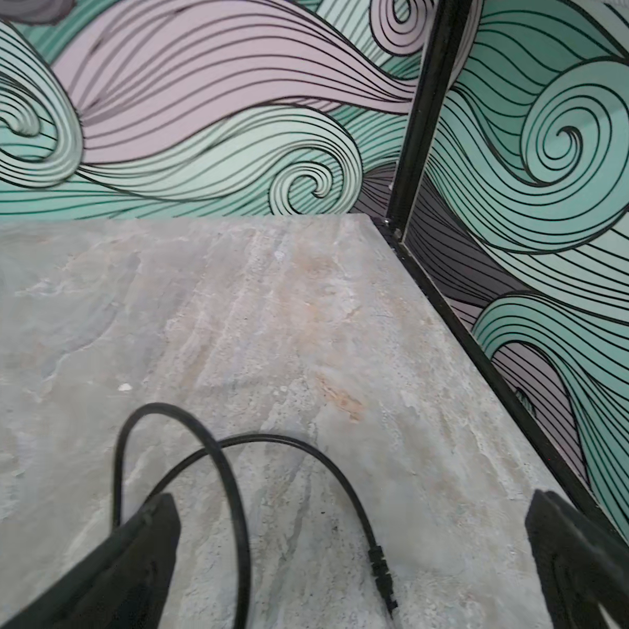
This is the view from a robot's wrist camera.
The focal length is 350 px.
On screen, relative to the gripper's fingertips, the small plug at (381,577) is lower.
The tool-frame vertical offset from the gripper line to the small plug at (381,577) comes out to 145 millimeters down.
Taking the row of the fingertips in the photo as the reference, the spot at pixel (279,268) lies above it.
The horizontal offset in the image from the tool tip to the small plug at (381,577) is 18 millimeters right.
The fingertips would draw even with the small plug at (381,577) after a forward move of 61 millimeters.
